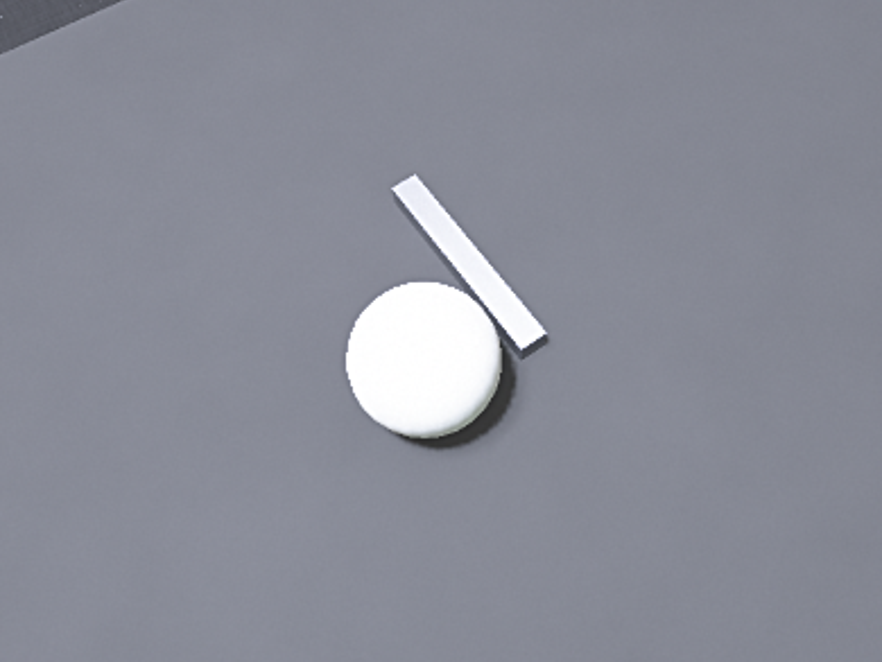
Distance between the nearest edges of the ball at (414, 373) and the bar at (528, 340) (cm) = 0.8
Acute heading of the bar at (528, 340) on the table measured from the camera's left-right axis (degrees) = 56
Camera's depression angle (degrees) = 64
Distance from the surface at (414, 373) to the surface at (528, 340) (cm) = 4.6
